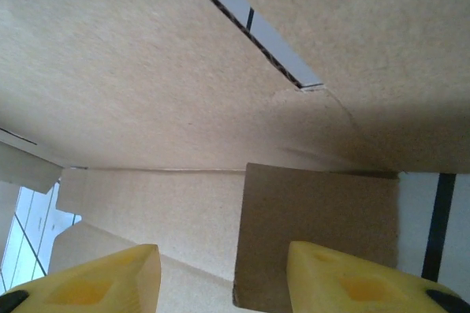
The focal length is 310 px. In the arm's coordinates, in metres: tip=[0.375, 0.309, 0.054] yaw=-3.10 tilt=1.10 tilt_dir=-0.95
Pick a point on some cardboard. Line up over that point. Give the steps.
Cardboard: at (342, 212)
Where the gripper would land: (245, 259)
Gap right in the image: about 0.024 m
Gap up in the image: about 0.013 m
Image right, in the arm's axes = (cos(yaw), sin(yaw)) = (cos(-3.10), sin(-3.10)) = (-0.999, -0.042)
Image up, in the arm's axes = (-sin(yaw), cos(yaw)) = (0.042, -0.999)
Move = gap right * image right + gap up * image up = 0.024 * (-0.999, -0.042) + 0.013 * (0.042, -0.999) = (-0.023, -0.014) m
Goal = tip + move = (0.375, 0.309) + (-0.023, -0.014) = (0.352, 0.295) m
Distance to move = sqrt((-0.023)^2 + (-0.014)^2) = 0.027 m
Lined up before the move (within 0.02 m)? 0.027 >= 0.02, so no
